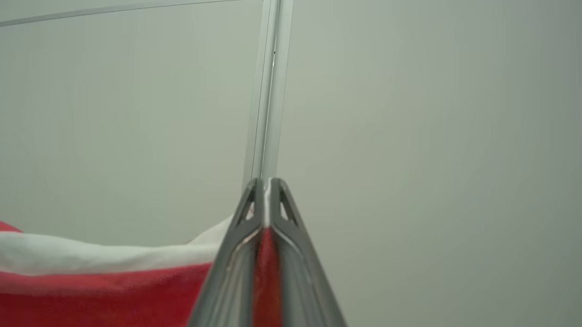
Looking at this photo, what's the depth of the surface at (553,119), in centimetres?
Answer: 49.7 centimetres
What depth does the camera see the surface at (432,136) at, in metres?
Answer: 0.530 metres
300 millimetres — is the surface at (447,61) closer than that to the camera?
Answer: No
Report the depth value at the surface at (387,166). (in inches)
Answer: 21.0 inches
